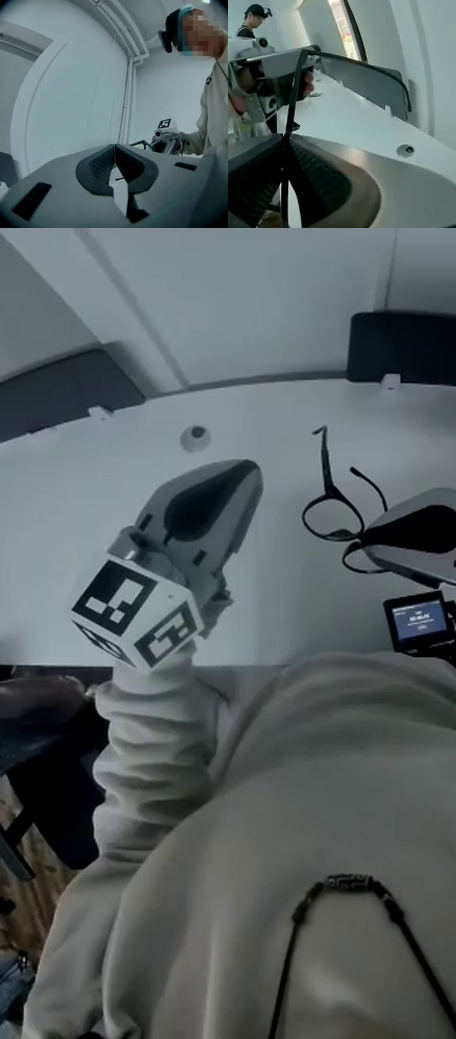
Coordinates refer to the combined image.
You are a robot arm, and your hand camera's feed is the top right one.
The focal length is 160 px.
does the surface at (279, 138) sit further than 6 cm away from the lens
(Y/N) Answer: Y
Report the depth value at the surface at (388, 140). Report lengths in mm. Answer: 669
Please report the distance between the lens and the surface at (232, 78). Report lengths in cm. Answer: 18.5
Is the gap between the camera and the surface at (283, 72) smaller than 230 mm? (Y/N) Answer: Y
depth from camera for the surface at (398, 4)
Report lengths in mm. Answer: 515
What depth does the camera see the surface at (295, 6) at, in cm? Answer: 179.1
